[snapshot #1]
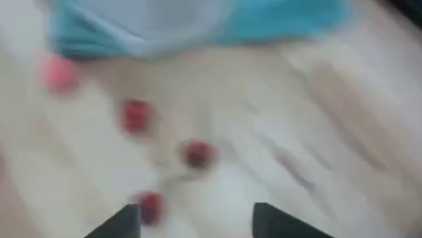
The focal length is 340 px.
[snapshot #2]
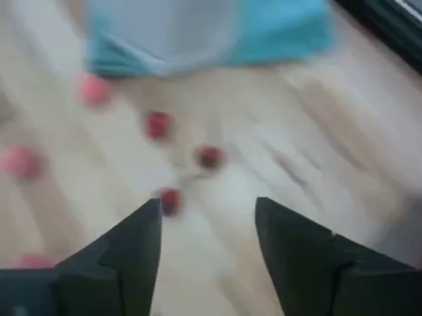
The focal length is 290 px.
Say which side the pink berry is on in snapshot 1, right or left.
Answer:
left
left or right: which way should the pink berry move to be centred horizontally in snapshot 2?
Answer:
right
